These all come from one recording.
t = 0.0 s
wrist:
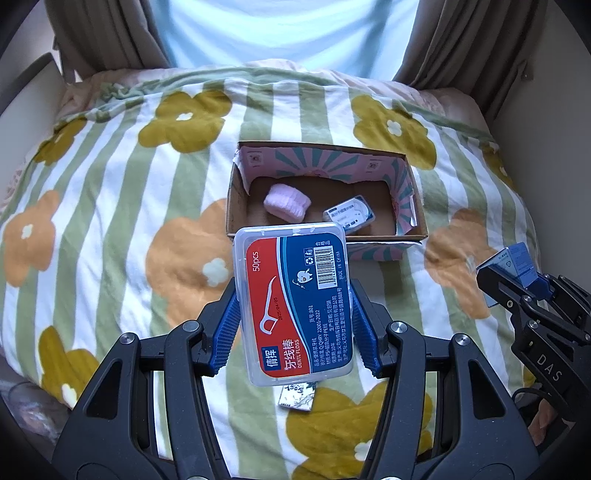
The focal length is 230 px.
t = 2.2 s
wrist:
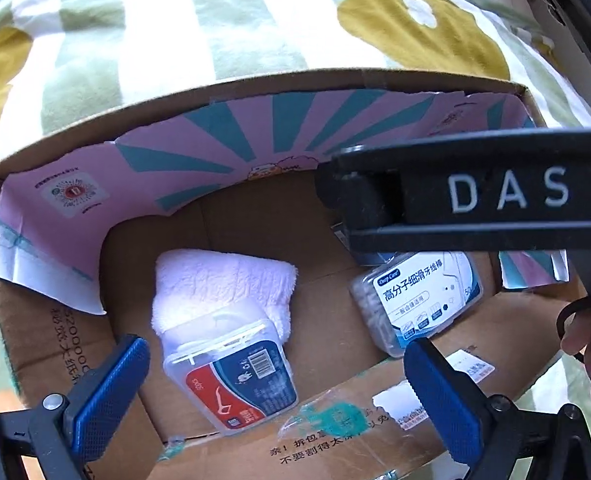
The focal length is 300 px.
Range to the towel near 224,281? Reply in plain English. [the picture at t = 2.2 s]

I'd say 5.8in.

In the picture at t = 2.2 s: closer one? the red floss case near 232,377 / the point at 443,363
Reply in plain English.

The nearer one is the point at 443,363.

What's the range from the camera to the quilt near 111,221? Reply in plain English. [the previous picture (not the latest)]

The quilt near 111,221 sits about 14.3in away.

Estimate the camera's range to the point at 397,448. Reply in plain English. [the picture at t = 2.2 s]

Depth: 4.1in.

